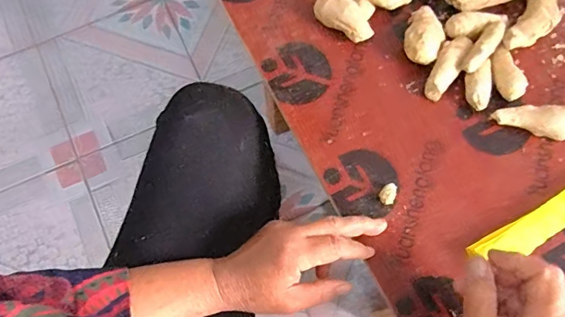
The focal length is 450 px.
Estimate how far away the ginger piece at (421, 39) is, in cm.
45.3
